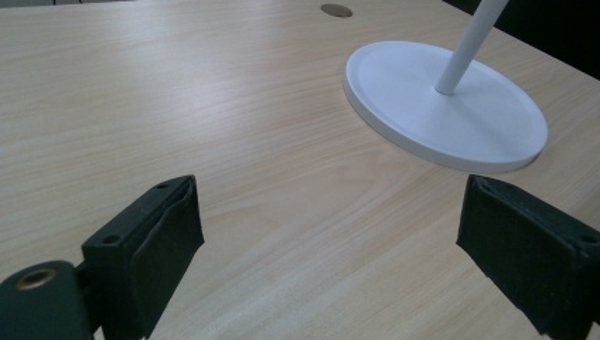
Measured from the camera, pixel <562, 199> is 0.251 m away.
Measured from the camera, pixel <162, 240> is 0.072 m away.
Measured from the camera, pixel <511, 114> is 0.308 m away.
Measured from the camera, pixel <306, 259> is 0.183 m away.
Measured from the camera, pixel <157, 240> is 0.070 m away.
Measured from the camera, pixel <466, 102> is 0.310 m away.
